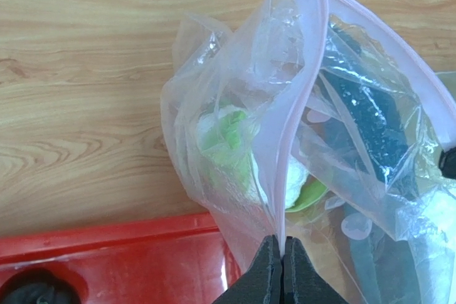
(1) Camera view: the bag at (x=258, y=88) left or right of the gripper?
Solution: left
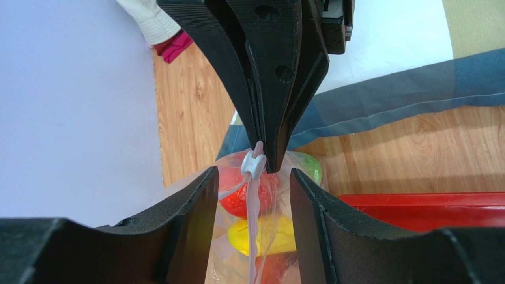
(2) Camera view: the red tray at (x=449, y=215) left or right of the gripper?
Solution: right
